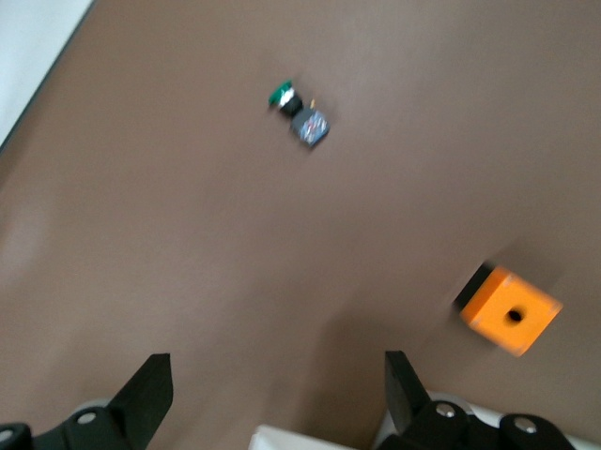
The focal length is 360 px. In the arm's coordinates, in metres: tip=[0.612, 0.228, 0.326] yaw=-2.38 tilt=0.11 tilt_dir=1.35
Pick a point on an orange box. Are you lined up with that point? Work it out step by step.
Orange box: at (501, 307)
Going straight down, the gripper lands at: (314, 227)
Error right in the picture ≈ 0.226 m
Error up in the picture ≈ -0.087 m
Picture right, in the arm's axes = (cos(yaw), sin(yaw)) = (cos(-2.38), sin(-2.38)) = (-0.724, -0.690)
Picture up, in the arm's axes = (-sin(yaw), cos(yaw)) = (0.690, -0.724)
Move = error right · picture right + error up · picture up = 0.226 · (-0.724, -0.690) + (-0.087) · (0.690, -0.724) = (-0.224, -0.093) m
Target = tip + move = (0.612, 0.228) + (-0.224, -0.093) = (0.388, 0.135) m
Distance to move = √((-0.224)² + (-0.093)²) = 0.243 m
Lined up (within 0.02 m)? 0.243 ≥ 0.02, so no
